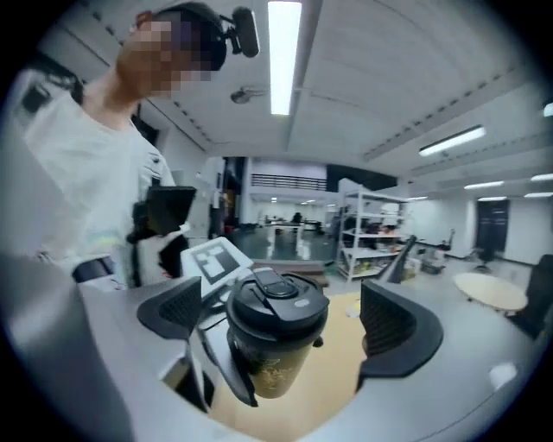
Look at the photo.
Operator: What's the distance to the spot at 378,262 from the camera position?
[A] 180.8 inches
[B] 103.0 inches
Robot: B
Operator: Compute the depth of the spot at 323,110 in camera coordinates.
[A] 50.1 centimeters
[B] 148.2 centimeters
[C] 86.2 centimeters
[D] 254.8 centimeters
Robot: B
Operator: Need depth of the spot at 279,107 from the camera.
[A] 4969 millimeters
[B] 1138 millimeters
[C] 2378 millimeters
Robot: B
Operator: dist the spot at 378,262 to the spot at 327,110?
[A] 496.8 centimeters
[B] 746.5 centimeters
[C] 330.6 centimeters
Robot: C
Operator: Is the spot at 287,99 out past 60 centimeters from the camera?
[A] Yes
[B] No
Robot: A
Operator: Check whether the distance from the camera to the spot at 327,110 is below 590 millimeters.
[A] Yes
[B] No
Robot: B
